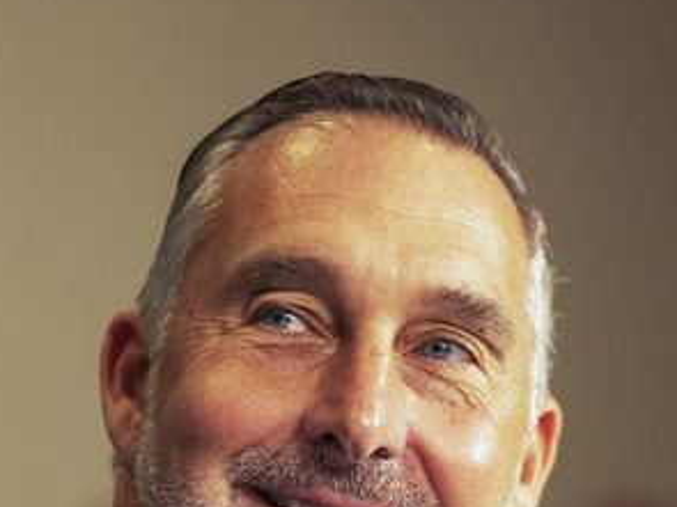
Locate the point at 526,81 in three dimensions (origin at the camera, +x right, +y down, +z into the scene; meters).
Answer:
(0.45, -0.41, 13.55)

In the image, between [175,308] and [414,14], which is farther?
[414,14]

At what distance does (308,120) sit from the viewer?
5.08m

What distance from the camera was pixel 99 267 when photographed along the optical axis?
11.4 metres

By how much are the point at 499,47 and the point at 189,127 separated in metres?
1.73

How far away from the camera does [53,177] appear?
11257mm

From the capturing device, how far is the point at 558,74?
13766mm

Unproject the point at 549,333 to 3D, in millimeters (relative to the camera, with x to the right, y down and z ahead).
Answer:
(196, 75, 5300)

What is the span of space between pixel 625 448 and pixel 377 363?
30.3 feet

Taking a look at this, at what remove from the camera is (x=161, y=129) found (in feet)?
38.3

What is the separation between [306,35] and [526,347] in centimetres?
728

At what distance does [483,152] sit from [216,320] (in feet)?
1.12

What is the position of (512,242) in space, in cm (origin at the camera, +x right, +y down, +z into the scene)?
(16, -1, 511)

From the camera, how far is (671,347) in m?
14.4

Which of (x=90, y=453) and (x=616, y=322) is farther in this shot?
(x=616, y=322)

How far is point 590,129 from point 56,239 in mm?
2961

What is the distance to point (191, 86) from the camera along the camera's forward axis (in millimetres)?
11811

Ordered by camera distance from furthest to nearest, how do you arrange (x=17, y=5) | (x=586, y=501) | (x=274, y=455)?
(x=586, y=501) → (x=17, y=5) → (x=274, y=455)

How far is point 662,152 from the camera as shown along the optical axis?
14.4 metres

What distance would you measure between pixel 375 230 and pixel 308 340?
129 mm

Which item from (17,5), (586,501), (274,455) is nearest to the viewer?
(274,455)

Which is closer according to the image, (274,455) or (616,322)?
(274,455)

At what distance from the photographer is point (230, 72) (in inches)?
471
